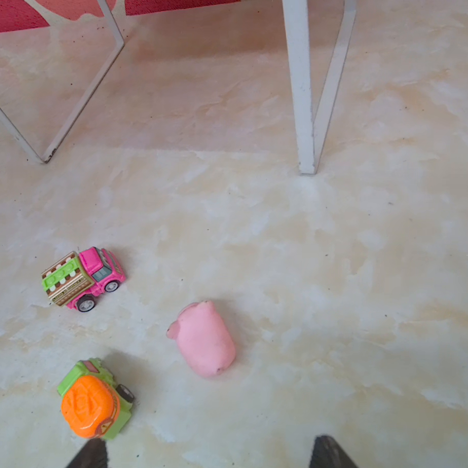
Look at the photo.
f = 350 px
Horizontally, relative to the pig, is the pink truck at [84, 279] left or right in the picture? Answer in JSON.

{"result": "left"}

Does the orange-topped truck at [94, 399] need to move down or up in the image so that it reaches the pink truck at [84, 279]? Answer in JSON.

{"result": "up"}

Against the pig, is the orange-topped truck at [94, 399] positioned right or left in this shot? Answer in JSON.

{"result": "left"}

